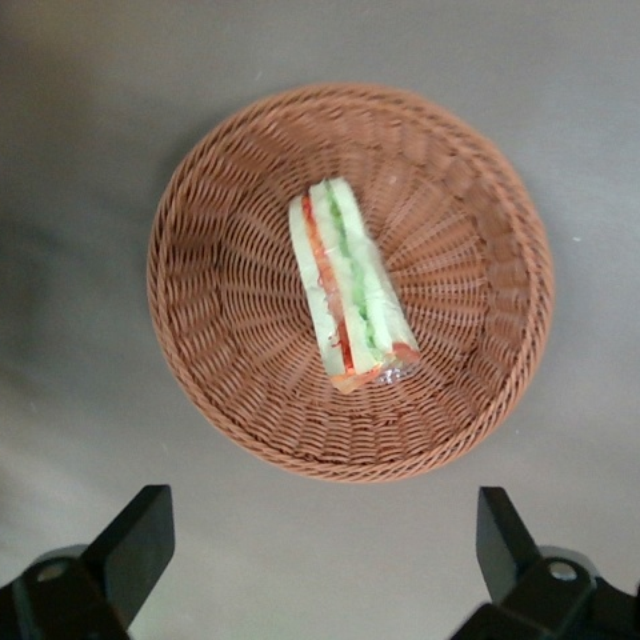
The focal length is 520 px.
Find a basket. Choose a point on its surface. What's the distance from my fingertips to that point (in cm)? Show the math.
Where the fingertips would meet: pixel (329, 492), depth ≈ 16.3 cm
Basket: pixel (232, 387), depth ≈ 42.7 cm
Ahead = object depth − fingertip depth = 42.7 − 16.3 = 26.4 cm
Right of the fingertips ≈ -9.9 cm
Down from the fingertips ≈ -0.3 cm
Total distance = √(ahead² + right² + down²) = √(26.4² + (-9.9)² + (-0.3)²) = 28.2 cm
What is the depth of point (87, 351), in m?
0.471
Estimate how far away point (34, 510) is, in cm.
53.8
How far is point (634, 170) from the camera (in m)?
0.368
